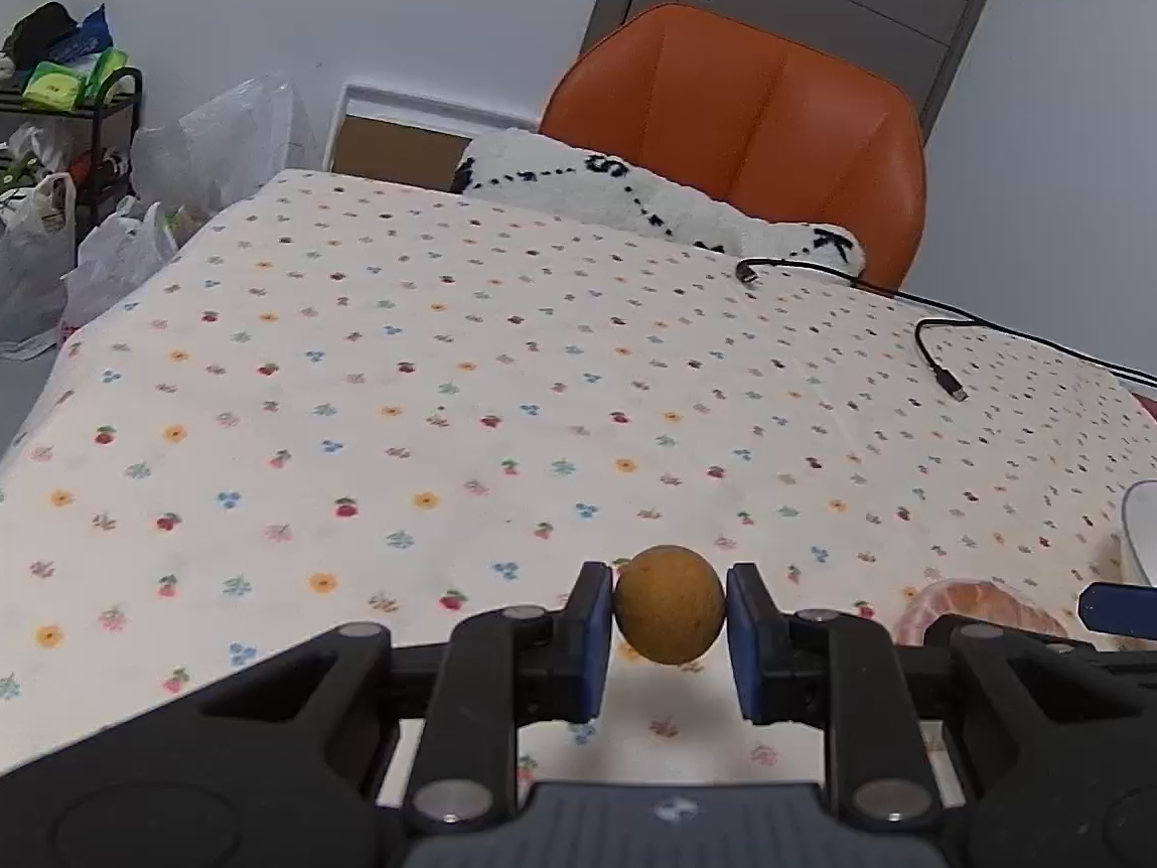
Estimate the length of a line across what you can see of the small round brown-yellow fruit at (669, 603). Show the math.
Real size ≈ 2.5 cm
Edge pixels: (669, 545), (669, 665)
Apparent size = 665 - 545 = 120 px
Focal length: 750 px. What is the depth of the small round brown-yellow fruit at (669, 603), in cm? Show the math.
Distance = focal length * real size / apparent size = 750 * 2.5 / 120 = 15.6 cm
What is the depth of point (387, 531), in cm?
20.8
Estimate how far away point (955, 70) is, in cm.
162.6
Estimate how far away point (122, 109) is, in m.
1.17
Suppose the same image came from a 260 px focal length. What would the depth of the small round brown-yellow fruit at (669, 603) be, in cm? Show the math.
Distance = focal length * real size / apparent size = 260 * 2.5 / 120 = 5.4 cm
